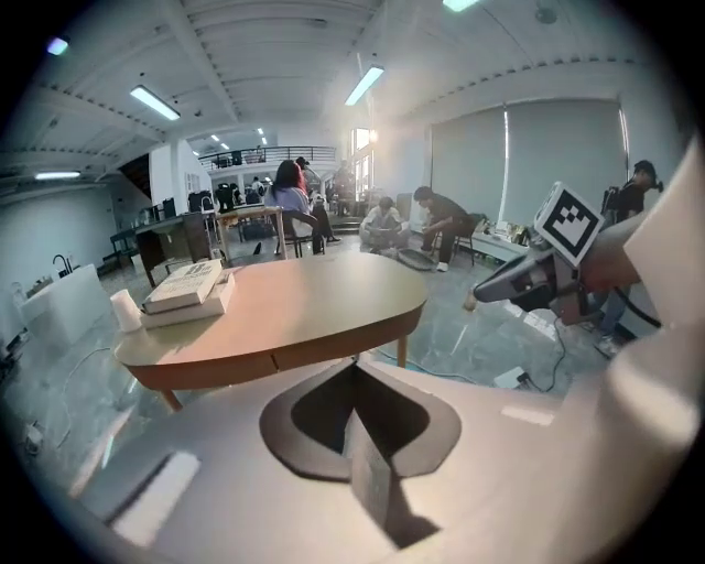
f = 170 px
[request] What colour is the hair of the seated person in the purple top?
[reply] Dark, with a reddish tint
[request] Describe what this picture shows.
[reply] A fisheye view of a large, bright room with a rounded wooden table holding thick books and a white cup, a robot gripper with a black-and-white marker at the right, and several people sitting or standing in the background.
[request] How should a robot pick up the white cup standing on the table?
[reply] Grip it gently around its sides, so that it isn't crushed or tipped over.
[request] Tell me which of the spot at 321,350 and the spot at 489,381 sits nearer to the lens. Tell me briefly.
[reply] Should be the spot at 321,350.
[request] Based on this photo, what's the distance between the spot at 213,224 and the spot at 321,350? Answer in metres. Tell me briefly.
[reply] Roughly 4.52 m.
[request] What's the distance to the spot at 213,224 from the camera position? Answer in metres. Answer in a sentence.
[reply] That's 3.16 m.
